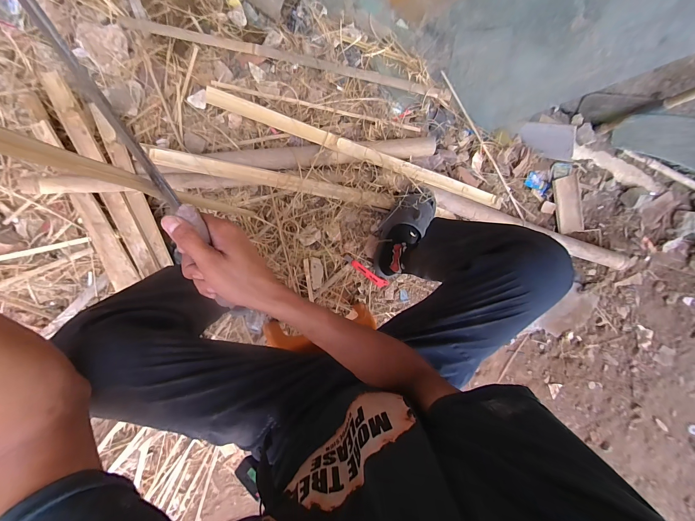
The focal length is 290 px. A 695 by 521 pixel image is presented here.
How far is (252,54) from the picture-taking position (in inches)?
31.77

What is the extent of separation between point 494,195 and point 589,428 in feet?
3.083

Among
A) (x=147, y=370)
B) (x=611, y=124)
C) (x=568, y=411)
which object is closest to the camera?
(x=147, y=370)

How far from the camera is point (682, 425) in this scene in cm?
115.2

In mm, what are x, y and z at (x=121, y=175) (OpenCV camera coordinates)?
(-193, -72, 249)

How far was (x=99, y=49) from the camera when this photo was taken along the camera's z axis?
2.367ft

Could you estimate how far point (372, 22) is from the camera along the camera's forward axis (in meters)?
0.832

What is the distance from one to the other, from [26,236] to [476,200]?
124.6 centimetres

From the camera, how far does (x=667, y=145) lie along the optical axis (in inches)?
36.91

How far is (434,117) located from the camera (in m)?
0.942

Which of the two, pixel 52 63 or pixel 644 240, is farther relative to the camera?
pixel 644 240

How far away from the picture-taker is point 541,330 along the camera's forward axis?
102.0 cm

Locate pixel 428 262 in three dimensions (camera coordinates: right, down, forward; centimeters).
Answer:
(18.0, 0.4, 65.3)

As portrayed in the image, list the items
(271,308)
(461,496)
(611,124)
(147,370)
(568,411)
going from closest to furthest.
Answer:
1. (461,496)
2. (271,308)
3. (147,370)
4. (611,124)
5. (568,411)

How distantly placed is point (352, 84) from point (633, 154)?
981 mm

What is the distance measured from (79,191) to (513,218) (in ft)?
3.968

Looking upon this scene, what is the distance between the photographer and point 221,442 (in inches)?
18.31

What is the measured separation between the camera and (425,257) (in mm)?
663

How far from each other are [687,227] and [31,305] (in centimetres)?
204.0

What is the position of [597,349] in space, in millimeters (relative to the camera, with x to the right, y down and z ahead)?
(915, 327, 1067)

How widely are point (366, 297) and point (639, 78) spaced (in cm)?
95.4

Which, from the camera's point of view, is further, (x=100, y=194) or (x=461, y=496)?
(x=100, y=194)
